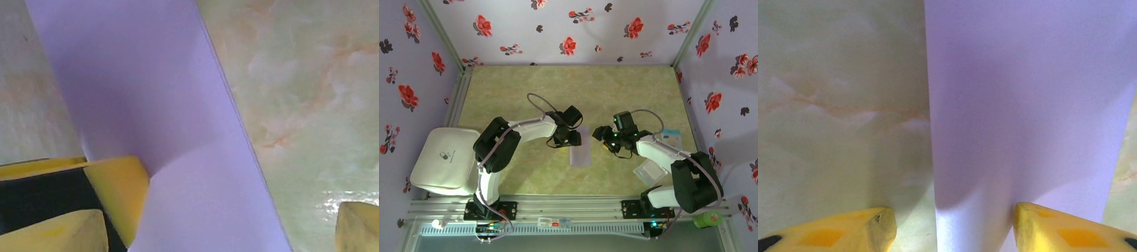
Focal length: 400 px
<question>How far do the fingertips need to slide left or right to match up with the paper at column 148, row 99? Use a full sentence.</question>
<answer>The horizontal offset in the image from the tool tip to the paper at column 148, row 99 is 31 mm left.</answer>
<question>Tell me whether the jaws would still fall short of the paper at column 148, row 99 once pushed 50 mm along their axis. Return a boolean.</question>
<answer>true</answer>
